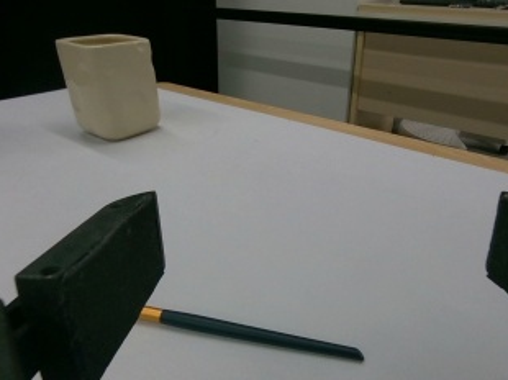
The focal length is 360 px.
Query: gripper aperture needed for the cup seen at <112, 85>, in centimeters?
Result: 9.6 cm.
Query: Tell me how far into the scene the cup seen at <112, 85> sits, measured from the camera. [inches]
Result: 15.2 in.
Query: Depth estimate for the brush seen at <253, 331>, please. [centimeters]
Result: 18.5 cm.
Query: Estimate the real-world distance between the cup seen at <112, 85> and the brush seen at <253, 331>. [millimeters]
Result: 323 mm.
